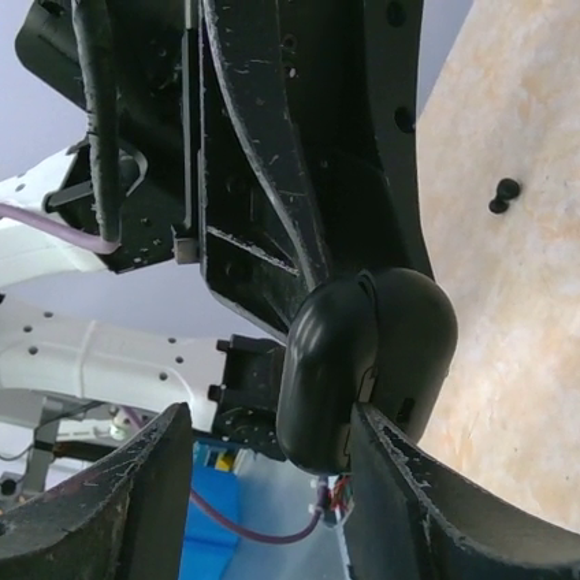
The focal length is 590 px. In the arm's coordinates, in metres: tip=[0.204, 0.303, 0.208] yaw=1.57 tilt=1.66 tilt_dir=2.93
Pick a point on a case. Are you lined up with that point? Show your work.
Case: at (364, 359)
Going straight down, the gripper lands at: (287, 418)
Error right in the image ≈ 0.026 m
Error up in the image ≈ -0.001 m
Image right, in the arm's axes = (cos(yaw), sin(yaw)) = (cos(1.57), sin(1.57)) = (0.001, 1.000)
Image up, in the arm's axes = (-sin(yaw), cos(yaw)) = (-1.000, 0.001)
Move = error right * image right + error up * image up = 0.026 * (0.001, 1.000) + (-0.001) * (-1.000, 0.001) = (0.001, 0.026) m
New position = tip + move = (0.204, 0.303) + (0.001, 0.026) = (0.205, 0.329) m
Length of the move = sqrt(0.001^2 + 0.026^2) = 0.026 m
Lined up (within 0.02 m)? 0.026 >= 0.02, so no
